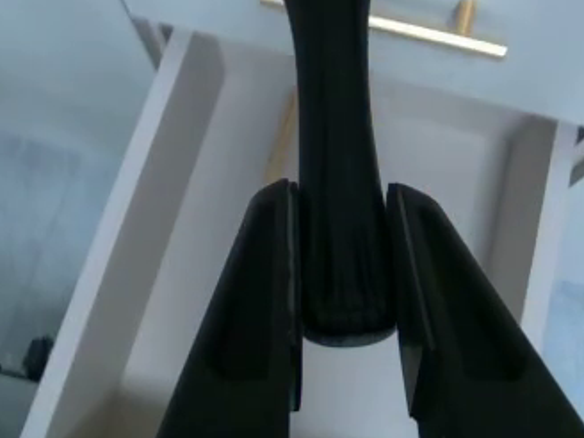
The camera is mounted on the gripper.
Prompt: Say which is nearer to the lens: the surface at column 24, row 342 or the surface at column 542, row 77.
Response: surface at column 542, row 77

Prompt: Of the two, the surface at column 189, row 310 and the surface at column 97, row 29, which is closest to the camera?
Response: surface at column 97, row 29

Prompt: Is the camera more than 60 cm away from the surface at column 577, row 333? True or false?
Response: true

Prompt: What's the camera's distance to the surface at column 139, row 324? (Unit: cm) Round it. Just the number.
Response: 58

